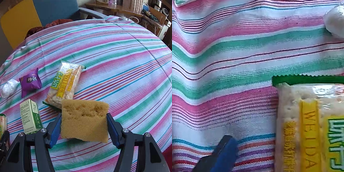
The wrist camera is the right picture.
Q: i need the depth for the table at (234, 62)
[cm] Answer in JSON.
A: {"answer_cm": 17.1}
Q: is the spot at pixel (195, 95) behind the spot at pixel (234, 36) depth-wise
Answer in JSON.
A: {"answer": false}
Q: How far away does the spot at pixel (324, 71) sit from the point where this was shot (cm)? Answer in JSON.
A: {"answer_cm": 15.1}
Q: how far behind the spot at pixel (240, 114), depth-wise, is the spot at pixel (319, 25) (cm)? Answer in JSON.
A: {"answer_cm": 5.0}
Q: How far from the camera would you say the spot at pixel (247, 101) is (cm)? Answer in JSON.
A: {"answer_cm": 14.5}
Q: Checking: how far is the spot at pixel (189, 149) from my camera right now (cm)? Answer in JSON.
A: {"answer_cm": 12.1}
